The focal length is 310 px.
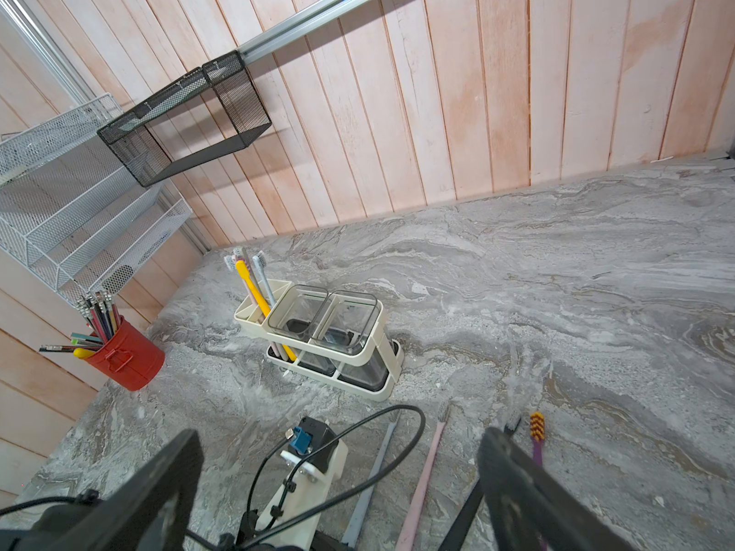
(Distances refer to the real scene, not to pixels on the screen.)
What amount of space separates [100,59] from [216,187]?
345 mm

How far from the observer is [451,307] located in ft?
1.587

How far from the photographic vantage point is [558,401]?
0.354 m

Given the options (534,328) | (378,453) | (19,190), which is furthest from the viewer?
(19,190)

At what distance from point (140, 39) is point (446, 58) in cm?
62.8

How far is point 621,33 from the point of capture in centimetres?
46.3

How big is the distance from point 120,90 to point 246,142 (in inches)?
16.85

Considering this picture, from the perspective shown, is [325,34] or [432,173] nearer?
[325,34]

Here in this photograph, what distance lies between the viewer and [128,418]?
0.556 metres

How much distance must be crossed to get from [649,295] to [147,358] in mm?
826

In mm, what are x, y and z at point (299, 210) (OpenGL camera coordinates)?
(-184, 162, -806)

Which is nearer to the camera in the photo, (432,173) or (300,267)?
(432,173)

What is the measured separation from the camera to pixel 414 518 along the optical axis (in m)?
0.319

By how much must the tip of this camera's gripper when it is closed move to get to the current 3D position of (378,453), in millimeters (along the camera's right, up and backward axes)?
(19, -150, -279)

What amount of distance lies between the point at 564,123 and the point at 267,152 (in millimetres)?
599

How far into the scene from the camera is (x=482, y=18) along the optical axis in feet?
1.582

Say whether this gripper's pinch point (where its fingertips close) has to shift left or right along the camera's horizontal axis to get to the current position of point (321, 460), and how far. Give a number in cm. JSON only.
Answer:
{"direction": "left", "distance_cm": 3.5}

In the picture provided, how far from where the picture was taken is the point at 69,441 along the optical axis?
570 millimetres

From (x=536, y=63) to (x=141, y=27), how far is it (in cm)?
75.3

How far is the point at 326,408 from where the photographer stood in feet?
1.432

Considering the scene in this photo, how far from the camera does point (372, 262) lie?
2.045ft

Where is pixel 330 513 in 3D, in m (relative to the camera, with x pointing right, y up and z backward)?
(-0.044, -0.249, -0.346)

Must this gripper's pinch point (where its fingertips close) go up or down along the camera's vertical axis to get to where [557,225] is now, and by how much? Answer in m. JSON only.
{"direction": "up", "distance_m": 0.126}

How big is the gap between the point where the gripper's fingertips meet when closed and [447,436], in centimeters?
31.1

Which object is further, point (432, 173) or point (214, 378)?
point (432, 173)

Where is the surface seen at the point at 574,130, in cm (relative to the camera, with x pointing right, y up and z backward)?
(34.7, 23.0, -55.0)

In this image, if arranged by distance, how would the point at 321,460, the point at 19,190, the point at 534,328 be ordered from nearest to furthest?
the point at 321,460 → the point at 534,328 → the point at 19,190
